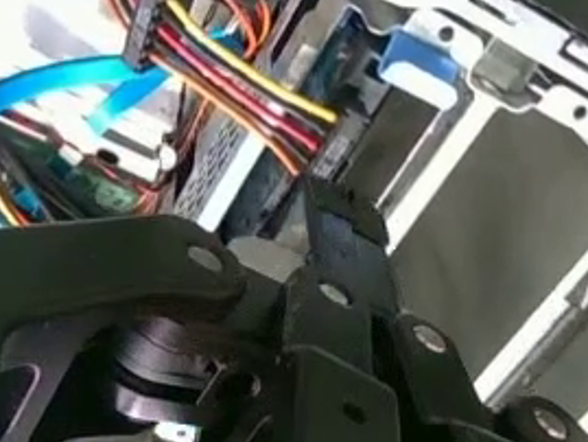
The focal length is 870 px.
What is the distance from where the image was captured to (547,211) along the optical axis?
256 millimetres

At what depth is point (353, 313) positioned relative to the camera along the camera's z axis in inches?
5.05

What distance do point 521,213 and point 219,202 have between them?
4.25 inches

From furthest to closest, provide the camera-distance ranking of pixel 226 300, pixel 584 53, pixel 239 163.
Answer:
pixel 239 163
pixel 584 53
pixel 226 300

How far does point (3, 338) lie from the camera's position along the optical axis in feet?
0.268

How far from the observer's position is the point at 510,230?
0.277 meters

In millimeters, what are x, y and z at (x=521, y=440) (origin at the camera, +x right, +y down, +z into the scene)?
(30, 29, 114)

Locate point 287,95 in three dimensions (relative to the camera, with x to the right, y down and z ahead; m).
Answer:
(-0.002, -0.027, 0.188)

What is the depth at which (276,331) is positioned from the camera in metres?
0.119

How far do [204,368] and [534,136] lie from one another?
204 millimetres

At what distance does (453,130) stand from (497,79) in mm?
14

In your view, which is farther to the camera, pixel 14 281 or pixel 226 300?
pixel 226 300

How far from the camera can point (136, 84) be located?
0.274m

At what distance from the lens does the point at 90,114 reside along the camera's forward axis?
0.283 meters

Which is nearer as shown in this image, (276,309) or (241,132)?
(276,309)

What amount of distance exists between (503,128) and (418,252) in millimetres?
58

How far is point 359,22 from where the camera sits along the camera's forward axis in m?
0.193

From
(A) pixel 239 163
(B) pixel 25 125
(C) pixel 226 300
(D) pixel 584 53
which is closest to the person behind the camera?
(C) pixel 226 300

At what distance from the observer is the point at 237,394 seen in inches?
4.25

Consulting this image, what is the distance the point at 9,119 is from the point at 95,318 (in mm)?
214

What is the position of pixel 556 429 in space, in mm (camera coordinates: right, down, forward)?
(36, 28, 117)
